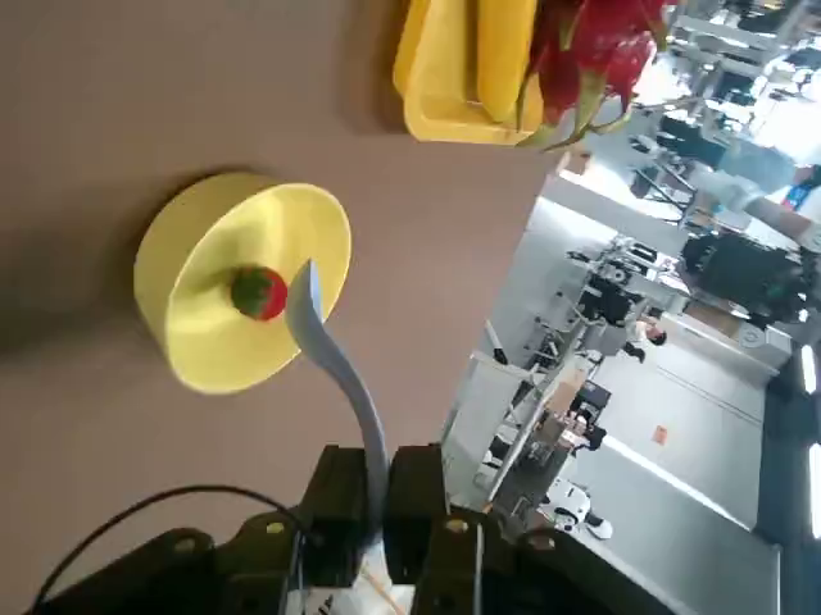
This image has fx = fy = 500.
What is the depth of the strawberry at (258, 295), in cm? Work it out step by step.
Actual span ≈ 3.1 cm
Opposite edges: (258, 267), (258, 320)
Apparent span = 320 - 267 = 53 px
Distance from the camera = focal length * actual span / apparent span = 500 * 3.1 / 53 = 29.2 cm
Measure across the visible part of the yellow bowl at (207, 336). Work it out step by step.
Actual span ≈ 11.3 cm
Opposite edges: (147, 326), (346, 219)
Apparent span = sqrt((346 - 147)^2 + (326 - 219)^2) = 226 px
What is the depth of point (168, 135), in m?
0.216
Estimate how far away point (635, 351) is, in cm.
654.7
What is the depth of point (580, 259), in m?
2.232
